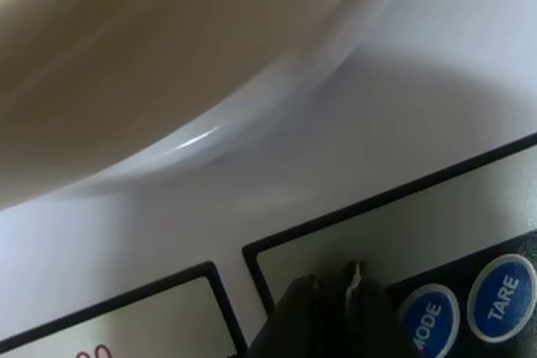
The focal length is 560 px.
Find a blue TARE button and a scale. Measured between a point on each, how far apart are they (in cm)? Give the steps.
Blue TARE button: pixel (503, 288), depth ≈ 9.3 cm
Scale: pixel (462, 169), depth ≈ 9.5 cm
Difference in the image plane ≈ 2.1 cm
Depth difference = 9.5 − 9.3 = 0.2 cm
Straight-line distance = √(difference in the image plane² + depth difference²) = √(2.1² + 0.2²) = 2.1 cm
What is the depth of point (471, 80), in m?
0.096
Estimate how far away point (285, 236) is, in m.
0.095
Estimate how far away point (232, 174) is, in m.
0.097
